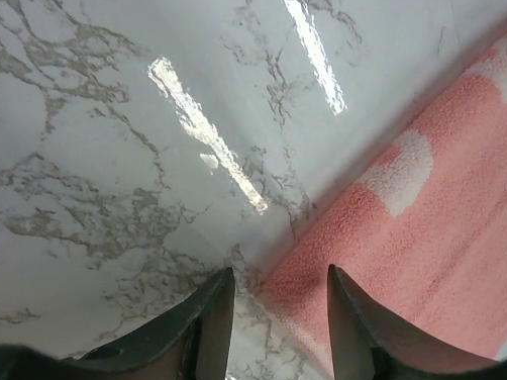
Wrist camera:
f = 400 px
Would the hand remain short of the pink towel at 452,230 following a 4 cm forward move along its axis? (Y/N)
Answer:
Y
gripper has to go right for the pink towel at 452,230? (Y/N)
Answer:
Y
